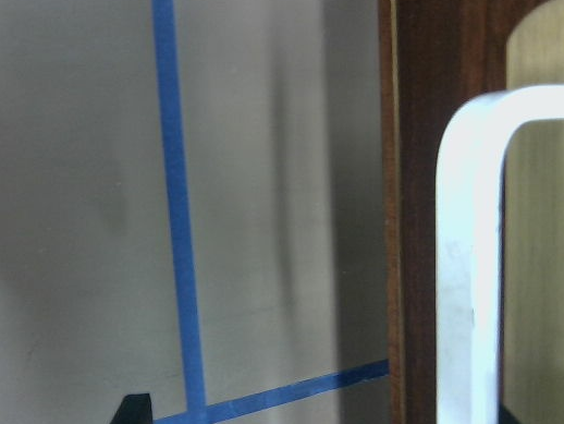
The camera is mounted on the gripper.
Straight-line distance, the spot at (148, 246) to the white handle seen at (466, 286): 0.15 metres.
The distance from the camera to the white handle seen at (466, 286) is 0.13 metres.
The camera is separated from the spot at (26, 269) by 0.21 metres.
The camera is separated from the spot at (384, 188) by 0.29 metres.
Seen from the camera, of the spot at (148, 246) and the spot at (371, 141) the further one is the spot at (371, 141).
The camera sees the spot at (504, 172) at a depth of 0.16 metres.
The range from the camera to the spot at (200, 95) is 0.24 metres.
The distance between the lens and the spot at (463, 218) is 0.13 metres.
